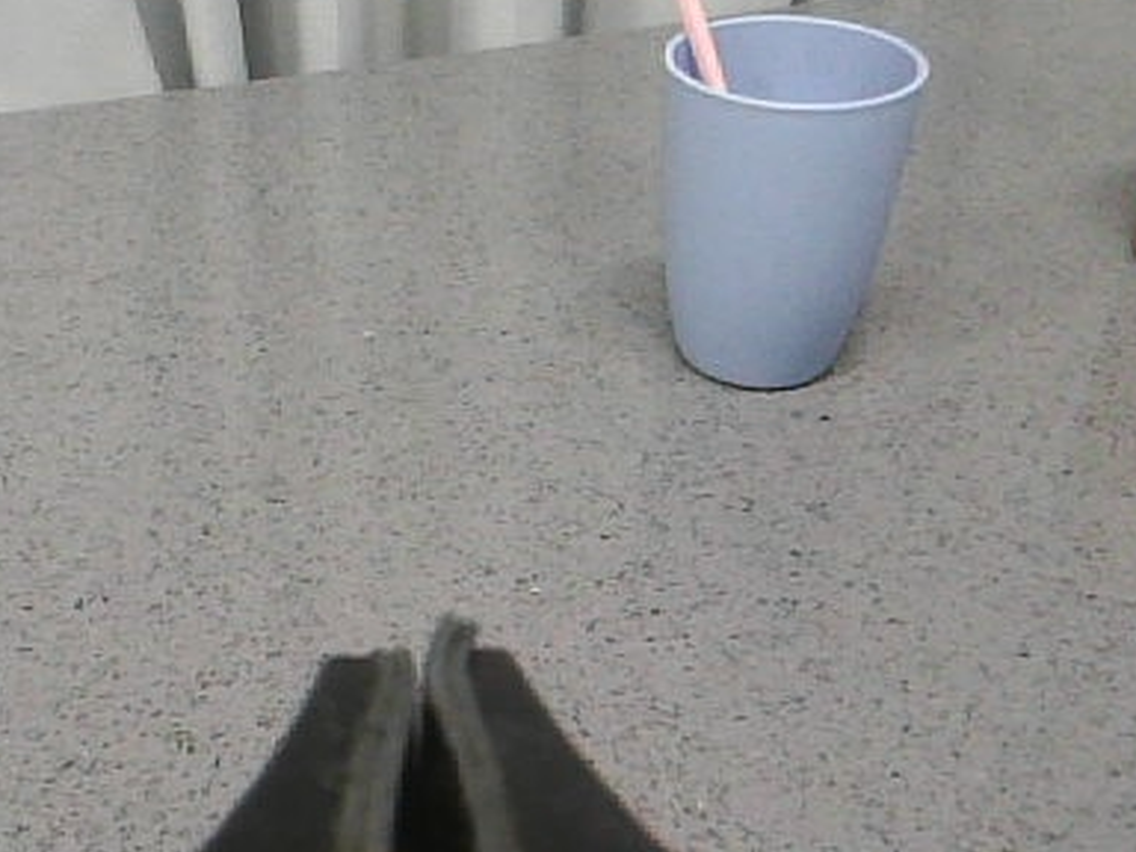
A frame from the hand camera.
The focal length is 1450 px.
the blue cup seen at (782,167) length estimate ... 12.0 cm
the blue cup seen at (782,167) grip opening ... 6.9 cm
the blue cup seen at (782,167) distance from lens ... 42.5 cm
